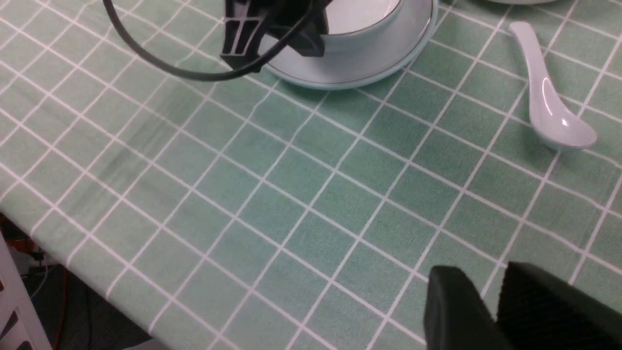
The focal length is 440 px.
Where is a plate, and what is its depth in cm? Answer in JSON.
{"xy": [353, 68], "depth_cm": 39.2}
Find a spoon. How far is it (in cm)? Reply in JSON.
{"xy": [566, 134], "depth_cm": 34.1}
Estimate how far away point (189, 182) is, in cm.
38.5
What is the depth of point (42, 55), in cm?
46.0
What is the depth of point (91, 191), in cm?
39.2
